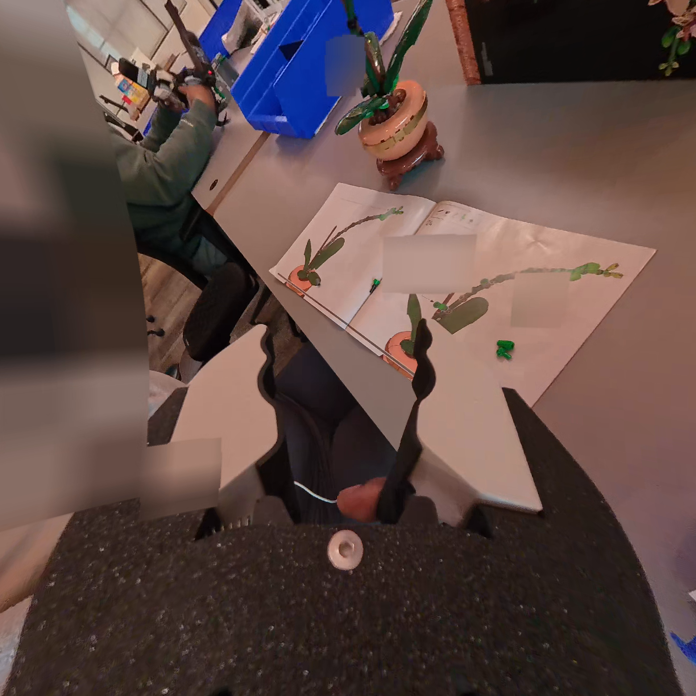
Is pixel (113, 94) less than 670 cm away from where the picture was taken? Yes
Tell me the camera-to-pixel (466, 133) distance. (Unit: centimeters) 34.2
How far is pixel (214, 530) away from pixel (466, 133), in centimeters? 43.6
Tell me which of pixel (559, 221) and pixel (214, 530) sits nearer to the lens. pixel (214, 530)
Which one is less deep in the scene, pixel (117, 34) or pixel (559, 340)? pixel (559, 340)
